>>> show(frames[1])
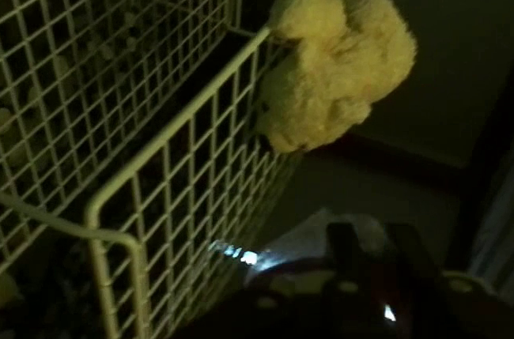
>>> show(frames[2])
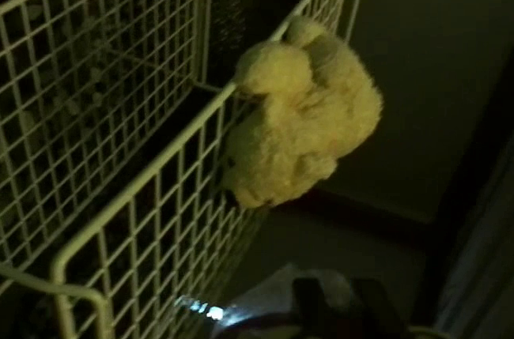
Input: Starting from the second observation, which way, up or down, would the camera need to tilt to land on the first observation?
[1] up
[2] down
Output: [2] down
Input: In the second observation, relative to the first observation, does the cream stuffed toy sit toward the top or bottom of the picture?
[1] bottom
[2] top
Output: [1] bottom
